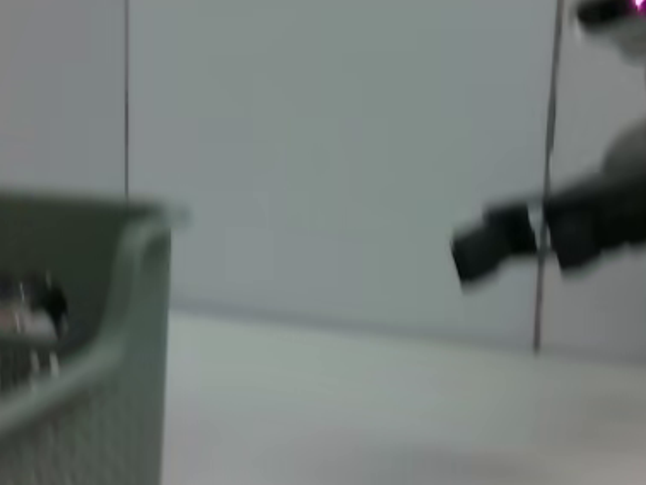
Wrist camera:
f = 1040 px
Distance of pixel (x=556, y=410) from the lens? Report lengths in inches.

It's roughly 29.4 in from the lens.

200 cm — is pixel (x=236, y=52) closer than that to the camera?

yes

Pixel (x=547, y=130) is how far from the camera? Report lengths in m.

The depth is 0.870 m.

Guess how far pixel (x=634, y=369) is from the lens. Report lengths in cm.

Depth: 84.8 cm.

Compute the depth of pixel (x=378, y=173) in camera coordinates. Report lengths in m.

About 0.916 m from the camera.

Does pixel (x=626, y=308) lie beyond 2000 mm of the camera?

no

